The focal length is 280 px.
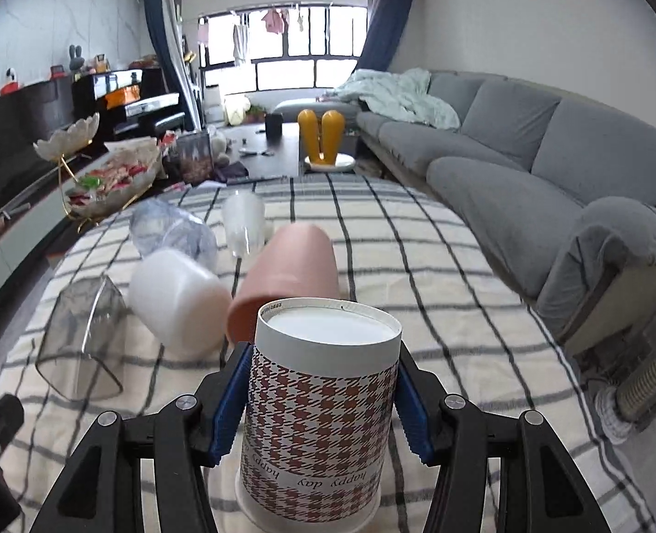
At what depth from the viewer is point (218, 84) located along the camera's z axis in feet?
11.751

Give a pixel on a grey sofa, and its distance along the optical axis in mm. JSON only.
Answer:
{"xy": [523, 152], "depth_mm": 1118}

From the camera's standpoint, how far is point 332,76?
149.54 inches

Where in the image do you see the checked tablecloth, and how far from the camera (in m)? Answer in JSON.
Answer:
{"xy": [408, 253], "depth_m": 0.303}

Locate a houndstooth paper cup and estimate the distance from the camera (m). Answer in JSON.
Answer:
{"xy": [316, 419], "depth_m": 0.072}

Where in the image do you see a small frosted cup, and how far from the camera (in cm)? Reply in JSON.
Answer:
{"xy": [244, 219], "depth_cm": 28.3}

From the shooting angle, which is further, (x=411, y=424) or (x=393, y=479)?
(x=393, y=479)

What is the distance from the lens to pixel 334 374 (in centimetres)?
7.4

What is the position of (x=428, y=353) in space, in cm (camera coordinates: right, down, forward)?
(7.7, 6.6, 20.1)

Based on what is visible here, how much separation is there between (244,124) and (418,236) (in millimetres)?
4544

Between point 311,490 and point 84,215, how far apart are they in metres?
0.706

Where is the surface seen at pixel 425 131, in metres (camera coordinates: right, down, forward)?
(0.509, -0.701, 1.299)

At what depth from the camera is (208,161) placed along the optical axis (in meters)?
0.719

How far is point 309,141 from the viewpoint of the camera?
124.5 cm

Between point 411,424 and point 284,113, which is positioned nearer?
point 411,424

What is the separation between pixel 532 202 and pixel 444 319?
0.681m

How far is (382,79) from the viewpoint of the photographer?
2.138 metres

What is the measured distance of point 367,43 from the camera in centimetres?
241.7

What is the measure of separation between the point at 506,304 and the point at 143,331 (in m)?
0.343

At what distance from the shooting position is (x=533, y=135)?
104.3cm

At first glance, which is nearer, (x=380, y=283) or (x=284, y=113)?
(x=380, y=283)
